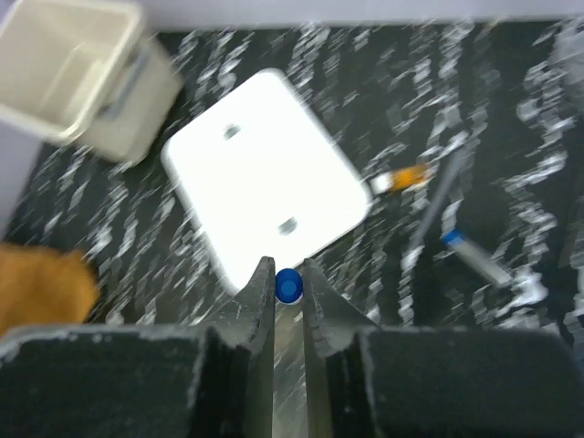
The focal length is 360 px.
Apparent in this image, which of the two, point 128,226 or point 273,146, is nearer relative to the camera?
point 273,146

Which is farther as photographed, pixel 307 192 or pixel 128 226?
pixel 128 226

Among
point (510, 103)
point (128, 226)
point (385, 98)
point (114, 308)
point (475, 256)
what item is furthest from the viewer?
point (128, 226)

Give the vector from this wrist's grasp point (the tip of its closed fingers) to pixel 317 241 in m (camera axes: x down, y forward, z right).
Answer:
(0.004, 0.308, 0.029)

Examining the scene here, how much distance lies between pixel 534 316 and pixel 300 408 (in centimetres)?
27.9

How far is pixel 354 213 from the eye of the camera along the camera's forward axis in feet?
1.475

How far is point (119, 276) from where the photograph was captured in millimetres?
553

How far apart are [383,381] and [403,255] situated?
418 mm

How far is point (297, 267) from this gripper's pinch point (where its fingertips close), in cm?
31.5

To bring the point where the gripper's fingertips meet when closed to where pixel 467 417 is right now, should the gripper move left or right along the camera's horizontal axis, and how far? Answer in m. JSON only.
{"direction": "right", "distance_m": 0.016}

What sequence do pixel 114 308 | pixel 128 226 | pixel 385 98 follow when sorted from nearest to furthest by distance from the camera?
pixel 385 98, pixel 114 308, pixel 128 226

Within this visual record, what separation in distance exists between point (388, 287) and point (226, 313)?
1.203ft

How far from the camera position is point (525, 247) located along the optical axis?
0.395 meters

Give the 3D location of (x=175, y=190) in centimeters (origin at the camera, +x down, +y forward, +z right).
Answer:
(-5.2, 56.4, -19.0)

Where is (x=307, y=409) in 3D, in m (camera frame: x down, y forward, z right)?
(0.220, 0.419, 0.014)

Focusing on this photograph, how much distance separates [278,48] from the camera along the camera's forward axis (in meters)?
0.578

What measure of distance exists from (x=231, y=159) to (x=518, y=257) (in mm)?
400

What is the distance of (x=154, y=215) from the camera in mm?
564

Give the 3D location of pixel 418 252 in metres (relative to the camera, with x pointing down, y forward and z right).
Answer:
(0.035, 0.429, 0.147)

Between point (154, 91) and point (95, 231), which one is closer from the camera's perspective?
point (154, 91)

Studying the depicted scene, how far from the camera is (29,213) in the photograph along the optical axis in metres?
0.654

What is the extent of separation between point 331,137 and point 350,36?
172mm

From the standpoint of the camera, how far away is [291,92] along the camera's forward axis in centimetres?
52.8

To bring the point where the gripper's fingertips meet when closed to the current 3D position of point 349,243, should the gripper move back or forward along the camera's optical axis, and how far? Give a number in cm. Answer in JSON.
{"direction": "forward", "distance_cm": 30.9}

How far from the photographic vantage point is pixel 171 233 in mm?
545

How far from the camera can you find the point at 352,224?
447 mm

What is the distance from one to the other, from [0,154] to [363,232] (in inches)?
27.32
